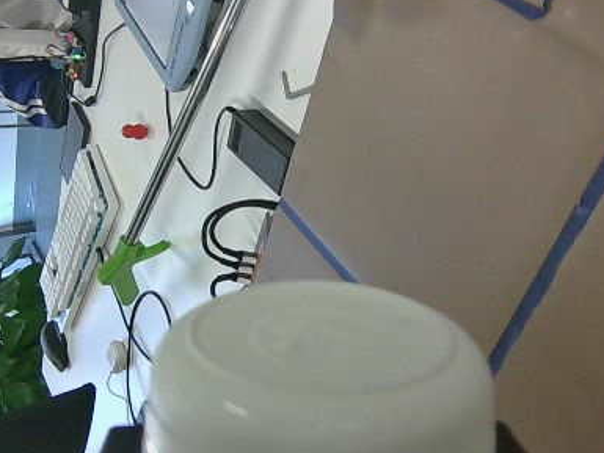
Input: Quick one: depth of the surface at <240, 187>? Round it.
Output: Its depth is about 82 centimetres.
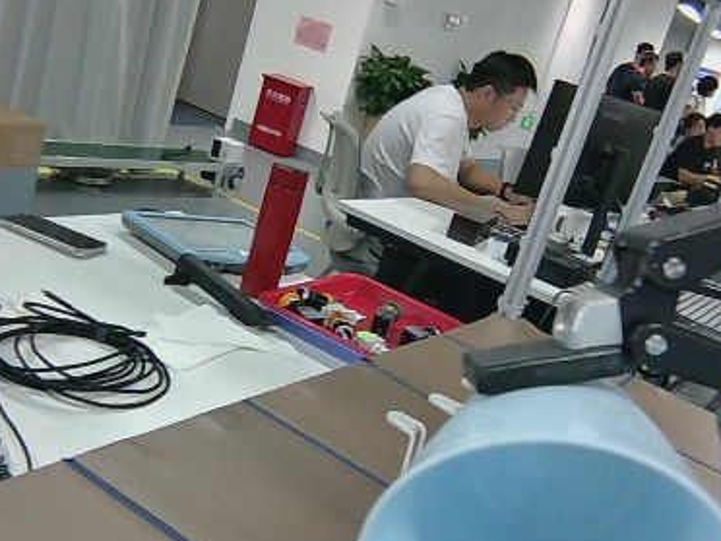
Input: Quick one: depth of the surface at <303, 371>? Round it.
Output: Its depth is about 118 centimetres.
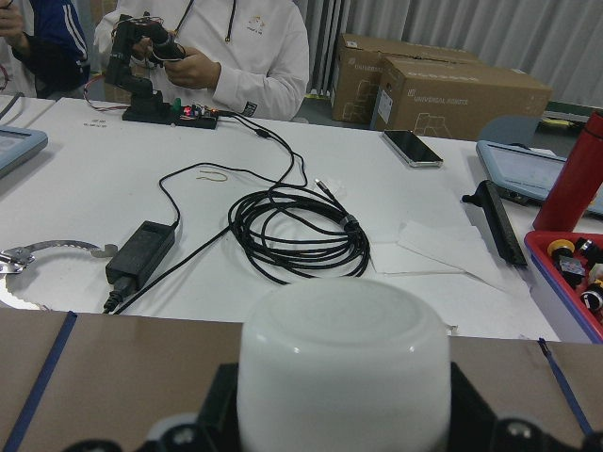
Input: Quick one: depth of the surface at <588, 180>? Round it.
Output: Its depth is about 70 centimetres.
